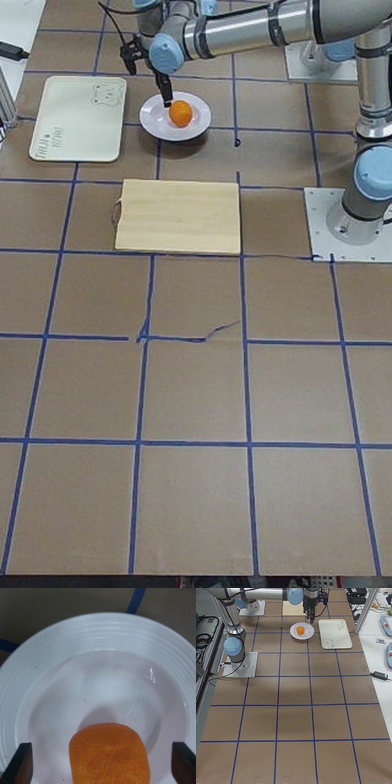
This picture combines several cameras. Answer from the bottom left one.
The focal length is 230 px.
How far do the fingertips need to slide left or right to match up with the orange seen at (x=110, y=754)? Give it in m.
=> 0.01 m right
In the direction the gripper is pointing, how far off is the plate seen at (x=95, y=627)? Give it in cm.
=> 4 cm
